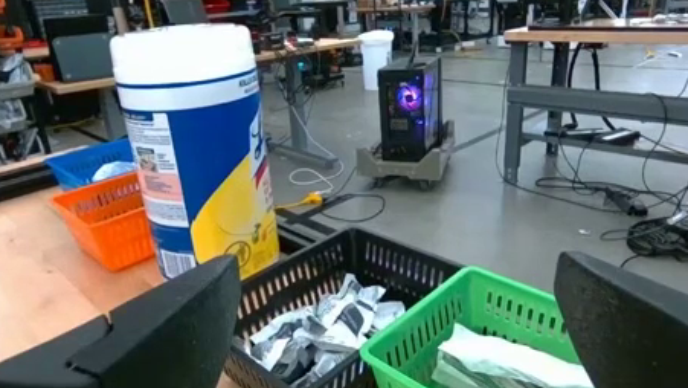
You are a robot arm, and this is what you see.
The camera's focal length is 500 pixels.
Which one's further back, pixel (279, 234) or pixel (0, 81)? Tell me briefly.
Probably pixel (0, 81).
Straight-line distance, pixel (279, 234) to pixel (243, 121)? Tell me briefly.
It comes to 15.3 cm.
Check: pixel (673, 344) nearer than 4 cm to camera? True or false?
false
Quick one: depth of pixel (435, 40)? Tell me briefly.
I'd estimate 475.3 cm.
